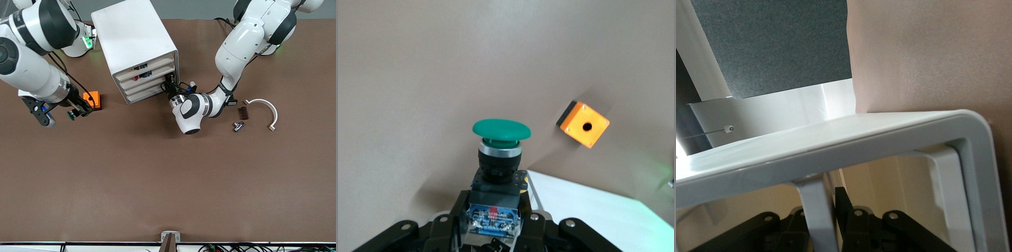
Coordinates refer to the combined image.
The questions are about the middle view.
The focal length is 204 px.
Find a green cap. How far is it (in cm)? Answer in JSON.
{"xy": [500, 130], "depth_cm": 13.4}
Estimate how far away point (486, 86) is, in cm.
46.3
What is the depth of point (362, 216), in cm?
52.7
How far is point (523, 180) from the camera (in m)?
0.147
